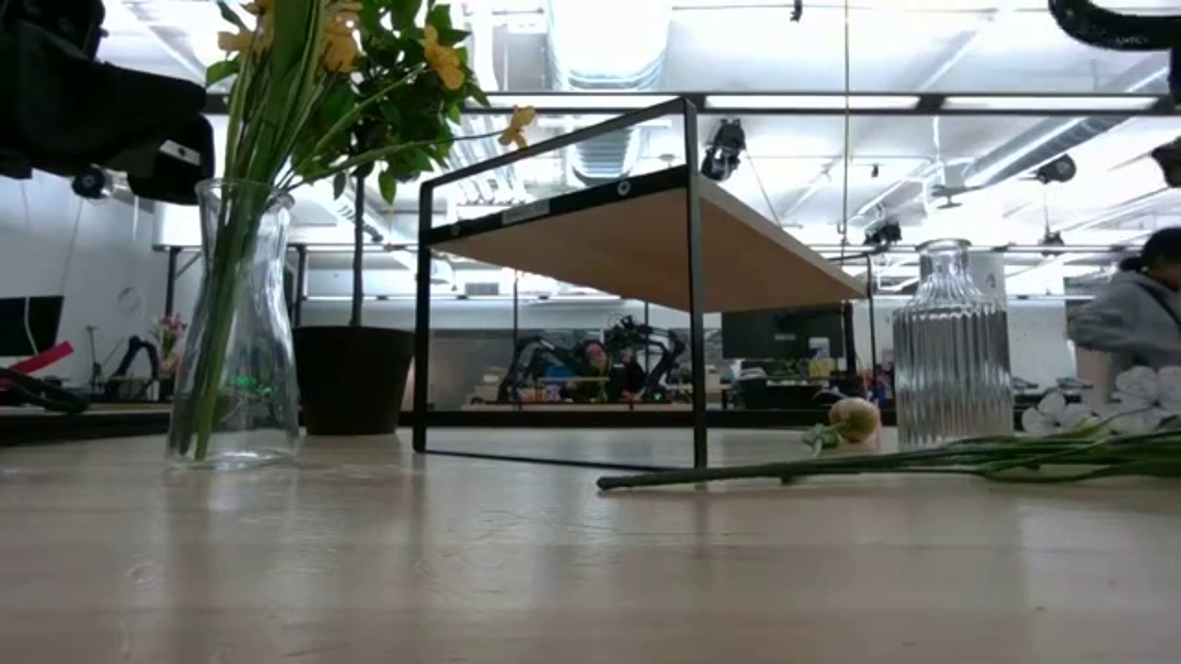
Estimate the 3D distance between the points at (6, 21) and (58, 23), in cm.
2.6
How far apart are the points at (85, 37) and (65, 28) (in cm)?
1.2
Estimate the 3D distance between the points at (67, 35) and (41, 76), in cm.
6.7
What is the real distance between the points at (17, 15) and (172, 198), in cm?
11.7
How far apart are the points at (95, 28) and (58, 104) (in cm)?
8.2
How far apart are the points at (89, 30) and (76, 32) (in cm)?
0.8
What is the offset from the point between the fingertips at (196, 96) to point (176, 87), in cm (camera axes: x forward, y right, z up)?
-0.5, -0.8, 0.3
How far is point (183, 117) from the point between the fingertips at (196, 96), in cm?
1.4
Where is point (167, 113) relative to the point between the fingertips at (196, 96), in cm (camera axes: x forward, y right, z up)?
-0.4, -1.3, -1.0
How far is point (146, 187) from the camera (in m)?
0.387
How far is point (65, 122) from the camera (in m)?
0.308
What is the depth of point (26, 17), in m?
0.327
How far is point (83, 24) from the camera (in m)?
0.355
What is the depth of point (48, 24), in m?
0.338
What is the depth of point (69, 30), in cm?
34.8
